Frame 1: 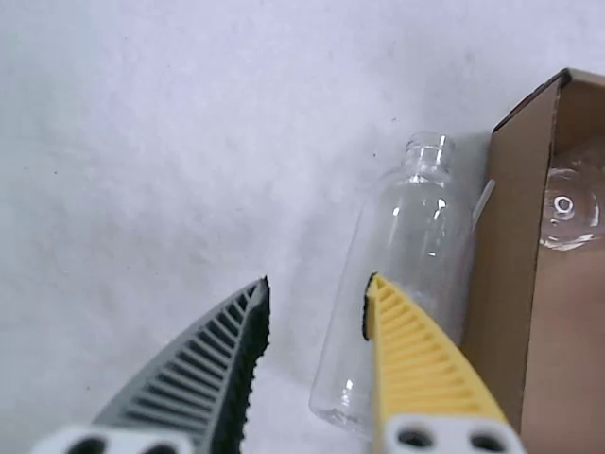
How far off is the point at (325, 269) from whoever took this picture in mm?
Approximately 182 mm

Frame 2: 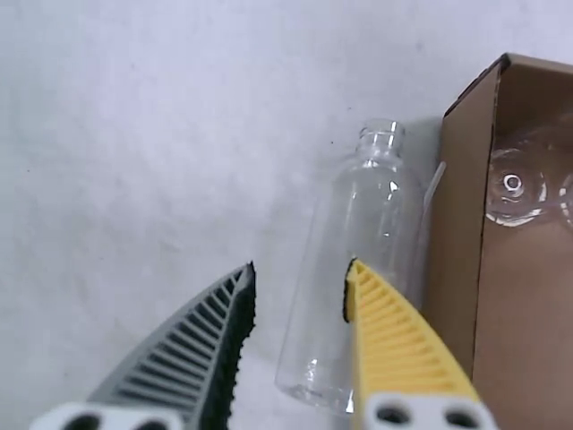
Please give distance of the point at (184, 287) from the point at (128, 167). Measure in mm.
Approximately 60 mm

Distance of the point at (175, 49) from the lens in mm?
Approximately 199 mm

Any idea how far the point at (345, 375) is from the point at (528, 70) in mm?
Approximately 140 mm

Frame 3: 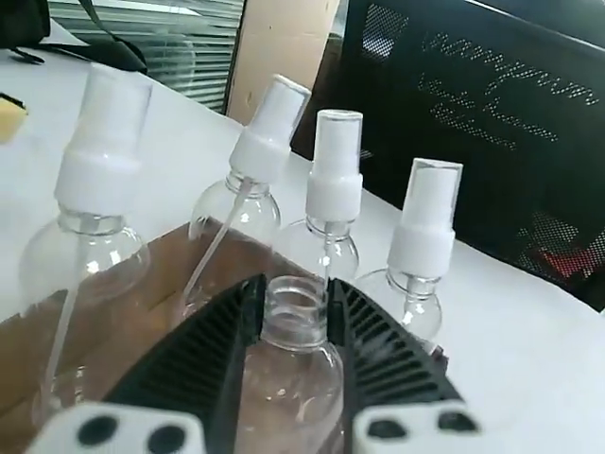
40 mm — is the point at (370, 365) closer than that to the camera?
No

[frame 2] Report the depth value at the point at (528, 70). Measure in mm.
Approximately 151 mm

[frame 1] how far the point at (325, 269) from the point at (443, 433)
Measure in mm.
Approximately 108 mm

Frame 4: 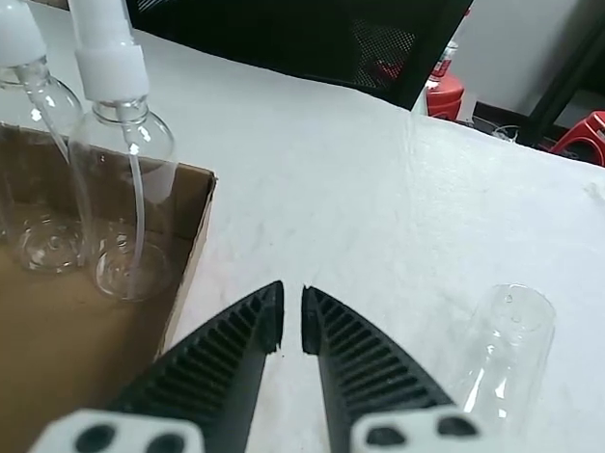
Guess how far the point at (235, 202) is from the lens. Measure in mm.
Approximately 292 mm

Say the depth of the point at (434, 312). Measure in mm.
Approximately 263 mm

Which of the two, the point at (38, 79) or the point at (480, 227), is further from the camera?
The point at (480, 227)

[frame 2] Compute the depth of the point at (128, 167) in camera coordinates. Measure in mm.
Approximately 184 mm

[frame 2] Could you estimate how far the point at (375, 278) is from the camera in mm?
Approximately 122 mm

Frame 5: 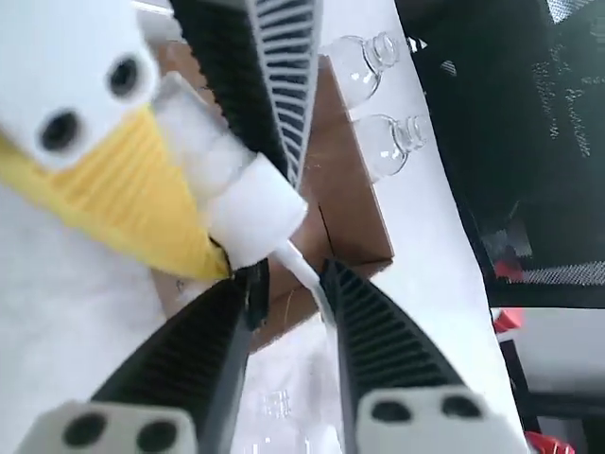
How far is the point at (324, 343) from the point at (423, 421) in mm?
Approximately 247 mm

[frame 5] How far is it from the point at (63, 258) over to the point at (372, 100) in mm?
Approximately 321 mm

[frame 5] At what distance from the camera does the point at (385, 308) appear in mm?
Approximately 106 mm

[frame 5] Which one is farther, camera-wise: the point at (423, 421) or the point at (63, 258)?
The point at (63, 258)

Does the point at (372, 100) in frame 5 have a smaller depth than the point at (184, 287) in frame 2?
No

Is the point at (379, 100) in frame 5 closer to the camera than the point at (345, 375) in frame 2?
No

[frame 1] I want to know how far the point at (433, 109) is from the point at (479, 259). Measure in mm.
Approximately 74 mm

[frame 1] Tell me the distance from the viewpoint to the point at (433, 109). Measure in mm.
Approximately 202 mm

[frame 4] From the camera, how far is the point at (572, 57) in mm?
Approximately 1794 mm

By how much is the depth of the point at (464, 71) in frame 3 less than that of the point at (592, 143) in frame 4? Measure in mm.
966 mm

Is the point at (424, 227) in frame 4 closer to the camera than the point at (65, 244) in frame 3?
No

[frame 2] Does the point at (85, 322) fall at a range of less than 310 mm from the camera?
Yes

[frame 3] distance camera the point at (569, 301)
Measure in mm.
Approximately 384 mm

